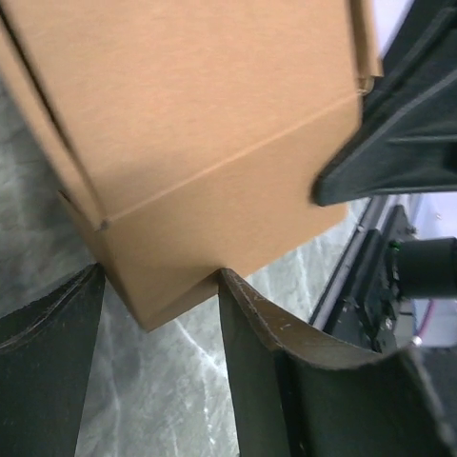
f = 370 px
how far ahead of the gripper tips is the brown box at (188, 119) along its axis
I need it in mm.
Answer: 15
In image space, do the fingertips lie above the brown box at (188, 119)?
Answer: No.
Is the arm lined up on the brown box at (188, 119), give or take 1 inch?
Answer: No.
